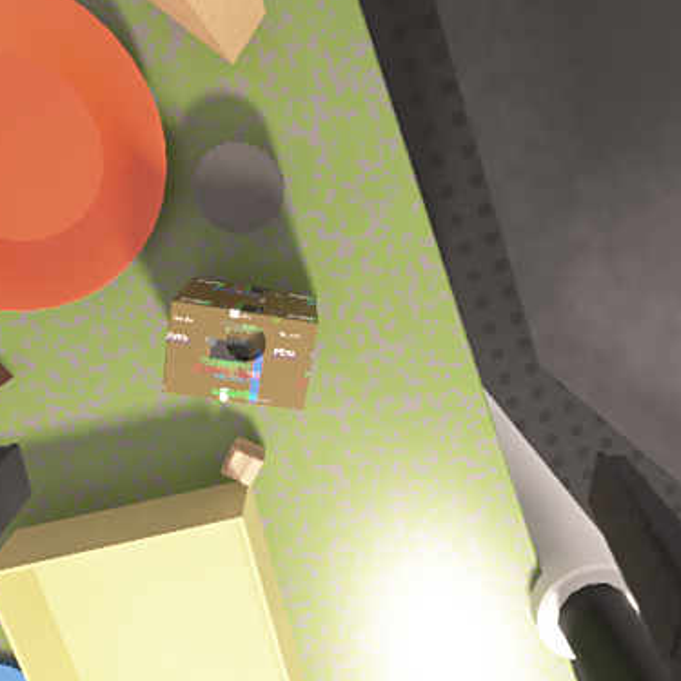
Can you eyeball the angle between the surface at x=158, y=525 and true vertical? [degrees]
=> 1°
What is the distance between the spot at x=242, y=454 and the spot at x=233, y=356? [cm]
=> 9.9 cm
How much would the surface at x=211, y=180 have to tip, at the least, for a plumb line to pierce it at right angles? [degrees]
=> 0°
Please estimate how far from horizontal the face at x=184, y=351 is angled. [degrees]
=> 0°
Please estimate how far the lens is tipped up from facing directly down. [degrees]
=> 16°
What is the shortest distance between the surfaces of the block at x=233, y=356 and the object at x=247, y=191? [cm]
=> 3.4 cm
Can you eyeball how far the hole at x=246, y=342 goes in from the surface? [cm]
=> 0.7 cm
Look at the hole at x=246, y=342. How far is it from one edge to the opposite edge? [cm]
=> 2.2 cm
